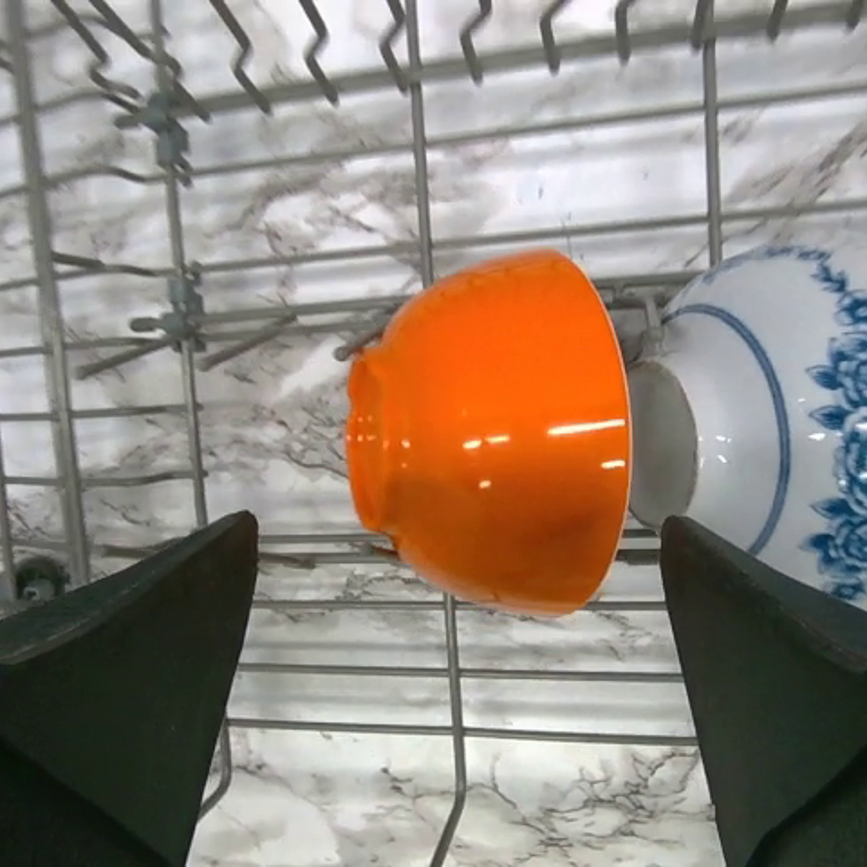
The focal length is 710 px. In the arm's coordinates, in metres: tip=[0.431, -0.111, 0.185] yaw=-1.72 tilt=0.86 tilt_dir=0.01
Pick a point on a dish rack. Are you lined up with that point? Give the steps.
Dish rack: pixel (197, 329)
Going straight down, the gripper lands at: (488, 511)
Gap right in the image ~ -0.142 m
Gap up in the image ~ 0.062 m
Image right, in the arm's axes = (cos(yaw), sin(yaw)) = (cos(-1.72), sin(-1.72)) = (-0.149, -0.989)
Image up, in the arm's axes = (-sin(yaw), cos(yaw)) = (0.989, -0.149)
Move = gap right * image right + gap up * image up = -0.142 * (-0.149, -0.989) + 0.062 * (0.989, -0.149) = (0.082, 0.131) m
New position = tip + move = (0.431, -0.111) + (0.082, 0.131) = (0.513, 0.020) m
Distance to move = sqrt(0.082**2 + 0.131**2) = 0.155 m
Lined up (within 0.02 m)? 0.155 >= 0.02, so no
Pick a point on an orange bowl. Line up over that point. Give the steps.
Orange bowl: pixel (490, 438)
Going straight down, the gripper lands at: (488, 511)
Gap right in the image ~ 0.001 m
Gap up in the image ~ 0.019 m
Image right, in the arm's axes = (cos(yaw), sin(yaw)) = (cos(-1.72), sin(-1.72)) = (-0.149, -0.989)
Image up, in the arm's axes = (-sin(yaw), cos(yaw)) = (0.989, -0.149)
Move = gap right * image right + gap up * image up = 0.001 * (-0.149, -0.989) + 0.019 * (0.989, -0.149) = (0.019, -0.004) m
New position = tip + move = (0.431, -0.111) + (0.019, -0.004) = (0.450, -0.115) m
Distance to move = sqrt(0.019**2 + (-0.004)**2) = 0.019 m
Lined up to begin with (within 0.02 m)? 0.019 < 0.02, so yes
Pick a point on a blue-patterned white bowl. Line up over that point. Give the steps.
Blue-patterned white bowl: pixel (819, 419)
Going straight down, the gripper lands at: (488, 511)
Gap right in the image ~ 0.079 m
Gap up in the image ~ 0.024 m
Image right, in the arm's axes = (cos(yaw), sin(yaw)) = (cos(-1.72), sin(-1.72)) = (-0.149, -0.989)
Image up, in the arm's axes = (-sin(yaw), cos(yaw)) = (0.989, -0.149)
Move = gap right * image right + gap up * image up = 0.079 * (-0.149, -0.989) + 0.024 * (0.989, -0.149) = (0.012, -0.082) m
New position = tip + move = (0.431, -0.111) + (0.012, -0.082) = (0.443, -0.193) m
Distance to move = sqrt(0.012**2 + (-0.082)**2) = 0.083 m
Lined up to begin with (within 0.02 m)? 0.083 >= 0.02, so no
